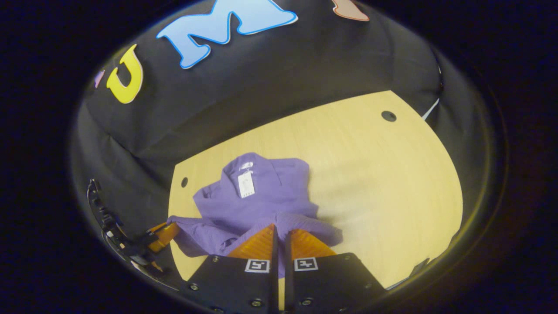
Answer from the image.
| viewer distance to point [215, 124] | 19.7 inches |
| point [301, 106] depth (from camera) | 19.1 inches |
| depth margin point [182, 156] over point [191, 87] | 13.2 inches |
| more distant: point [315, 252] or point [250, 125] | point [250, 125] |
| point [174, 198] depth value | 20.2 inches |
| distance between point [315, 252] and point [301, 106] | 20.2 inches |
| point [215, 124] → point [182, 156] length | 14.6 inches |
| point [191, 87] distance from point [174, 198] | 21.9 inches |
